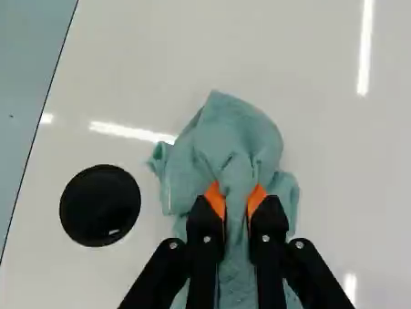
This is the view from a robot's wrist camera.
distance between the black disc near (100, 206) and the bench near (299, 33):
32.5cm
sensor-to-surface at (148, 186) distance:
26.0cm
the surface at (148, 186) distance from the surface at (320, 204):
19.8cm
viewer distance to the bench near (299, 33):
27.4cm
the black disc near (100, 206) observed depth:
26.1cm
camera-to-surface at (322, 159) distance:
24.2cm
